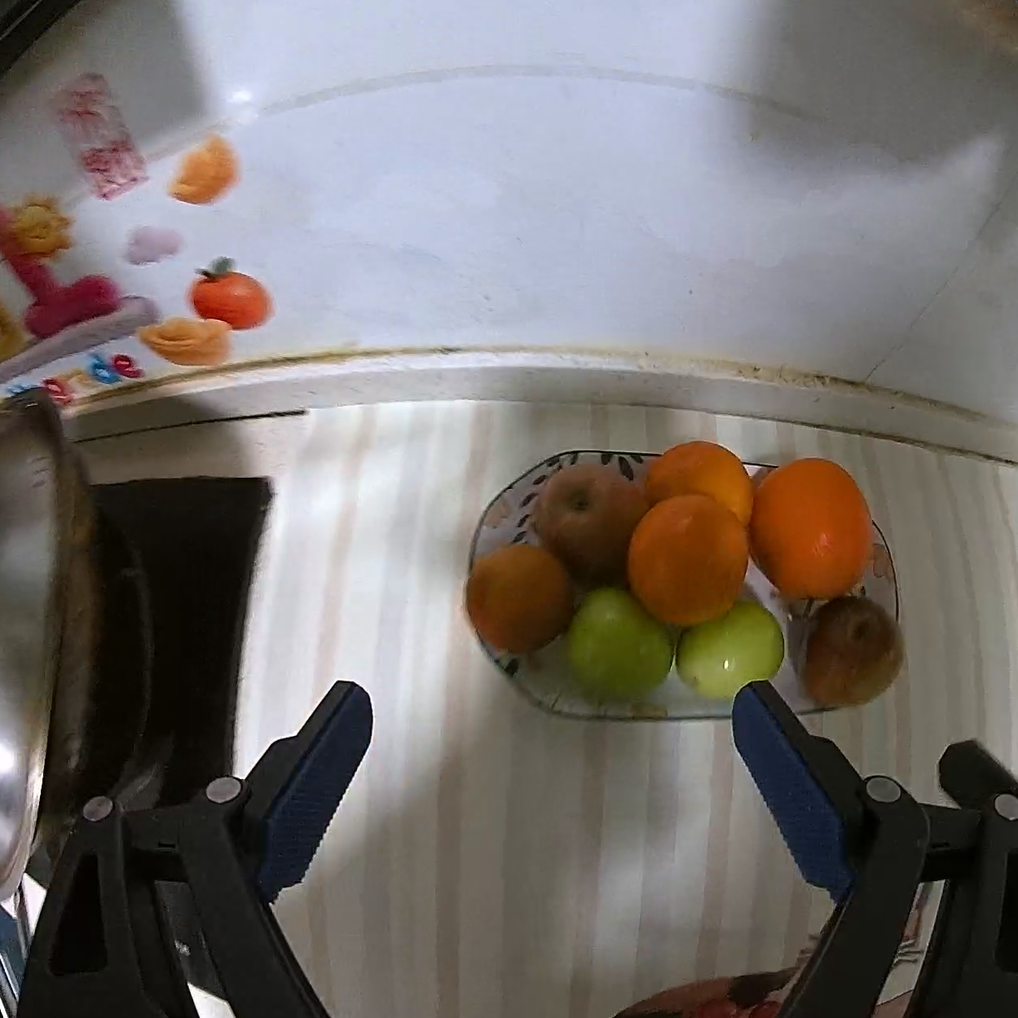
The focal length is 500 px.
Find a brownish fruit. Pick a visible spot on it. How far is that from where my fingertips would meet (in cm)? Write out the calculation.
Where the fingertips would meet: pixel (548, 675), depth ≈ 13.1 cm
Brownish fruit: pixel (588, 509), depth ≈ 24.8 cm
Ahead = object depth - fingertip depth = 24.8 - 13.1 = 11.7 cm
Right of the fingertips ≈ 2.0 cm
Down from the fingertips ≈ -5.3 cm
Total distance = √(ahead² + right² + down²) = √(11.7² + 2.0² + (-5.3)²) = 13.0 cm
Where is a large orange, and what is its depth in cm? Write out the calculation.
Location: (689, 553)
Opposite edges: (666, 622), (708, 497)
Span in the image = √((708 - 666)² + (622 - 497)²) = 132 px
Physical span ≈ 6.1 cm
Depth = focal length × physical span / span in the image = 500 × 6.1 / 132 = 23.1 cm
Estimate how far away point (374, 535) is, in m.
0.31
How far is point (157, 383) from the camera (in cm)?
30.4
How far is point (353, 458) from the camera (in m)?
0.33
